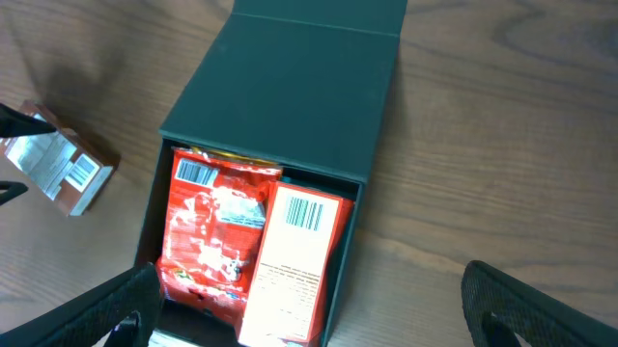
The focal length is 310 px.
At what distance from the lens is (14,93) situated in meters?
0.43

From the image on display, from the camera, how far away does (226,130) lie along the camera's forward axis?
291mm

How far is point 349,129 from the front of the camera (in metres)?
0.28

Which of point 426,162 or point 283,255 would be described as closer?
point 283,255

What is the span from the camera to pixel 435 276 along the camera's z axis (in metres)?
0.32

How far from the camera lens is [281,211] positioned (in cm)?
26.1

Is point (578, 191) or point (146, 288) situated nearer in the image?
point (146, 288)

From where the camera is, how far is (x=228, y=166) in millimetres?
303

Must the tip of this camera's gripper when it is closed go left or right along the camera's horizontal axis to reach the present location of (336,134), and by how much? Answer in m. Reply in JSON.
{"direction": "right", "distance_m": 0.028}

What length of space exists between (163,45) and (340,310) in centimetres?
38.3

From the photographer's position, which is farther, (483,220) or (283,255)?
(483,220)

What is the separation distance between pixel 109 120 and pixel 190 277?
23.8 centimetres

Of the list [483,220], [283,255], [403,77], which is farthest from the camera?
[403,77]

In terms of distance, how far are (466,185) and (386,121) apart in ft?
0.35

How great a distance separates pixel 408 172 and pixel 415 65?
0.12 metres

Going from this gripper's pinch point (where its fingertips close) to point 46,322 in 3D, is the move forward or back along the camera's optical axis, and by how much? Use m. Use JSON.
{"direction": "back", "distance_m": 0.032}

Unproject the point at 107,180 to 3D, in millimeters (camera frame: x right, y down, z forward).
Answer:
(-253, 11, 397)

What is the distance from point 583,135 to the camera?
0.30 m

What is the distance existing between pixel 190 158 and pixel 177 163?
14 mm

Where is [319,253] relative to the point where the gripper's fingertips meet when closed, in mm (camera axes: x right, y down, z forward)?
(11, 31, 158)

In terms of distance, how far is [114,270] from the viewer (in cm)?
39.0

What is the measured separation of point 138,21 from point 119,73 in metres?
0.07

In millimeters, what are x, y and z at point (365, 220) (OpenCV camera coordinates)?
(64, 52, 338)

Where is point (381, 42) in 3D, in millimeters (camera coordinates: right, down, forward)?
(82, -140, 338)

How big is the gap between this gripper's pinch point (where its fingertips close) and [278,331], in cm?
19.1

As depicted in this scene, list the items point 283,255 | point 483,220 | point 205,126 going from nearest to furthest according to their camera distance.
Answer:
point 283,255 → point 205,126 → point 483,220

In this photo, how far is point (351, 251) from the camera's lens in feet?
1.11
